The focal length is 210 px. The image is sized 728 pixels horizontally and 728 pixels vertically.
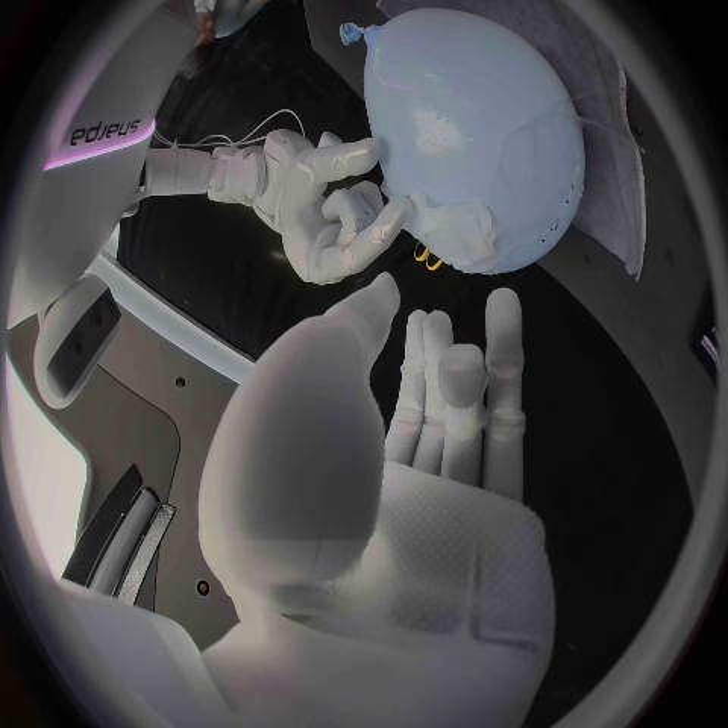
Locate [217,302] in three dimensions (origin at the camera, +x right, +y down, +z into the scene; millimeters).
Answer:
(-1055, -350, 1212)

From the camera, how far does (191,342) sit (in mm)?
1200

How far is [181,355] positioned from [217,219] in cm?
82.3

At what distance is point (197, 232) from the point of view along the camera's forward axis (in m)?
0.93

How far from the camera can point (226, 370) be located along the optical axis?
132.1cm

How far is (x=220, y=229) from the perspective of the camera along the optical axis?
951 millimetres

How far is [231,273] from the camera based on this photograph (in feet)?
3.66

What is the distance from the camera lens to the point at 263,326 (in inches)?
53.01

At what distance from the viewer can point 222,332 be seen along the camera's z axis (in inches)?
52.91

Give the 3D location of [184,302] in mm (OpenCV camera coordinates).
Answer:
(-1379, -374, 1168)

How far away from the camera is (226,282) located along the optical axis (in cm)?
114.2

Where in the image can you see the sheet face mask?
(531, 181)
